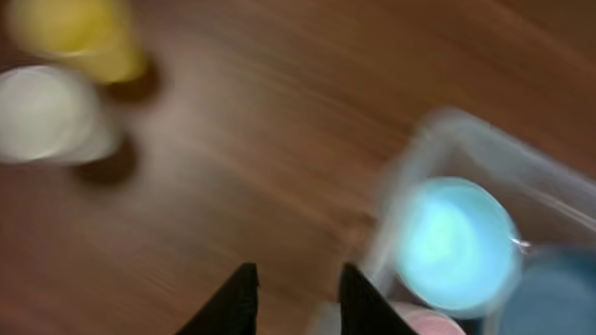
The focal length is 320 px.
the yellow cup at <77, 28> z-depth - 0.29m
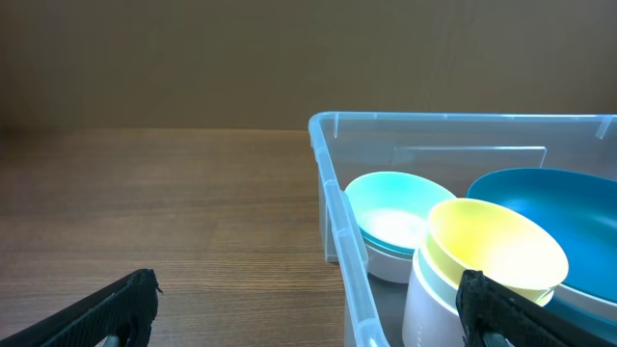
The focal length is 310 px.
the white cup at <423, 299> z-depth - 0.19m
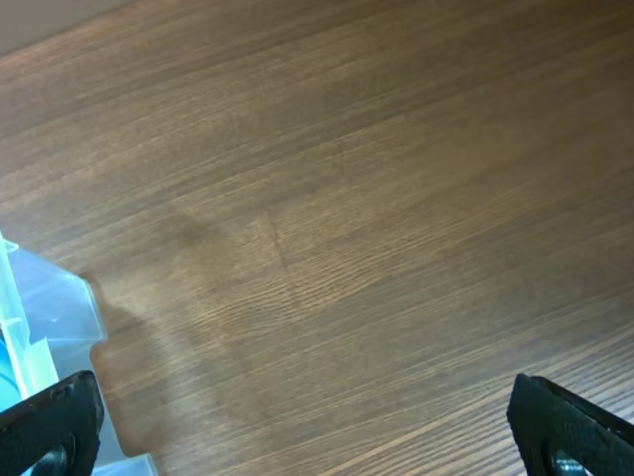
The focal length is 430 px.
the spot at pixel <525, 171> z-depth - 0.39m
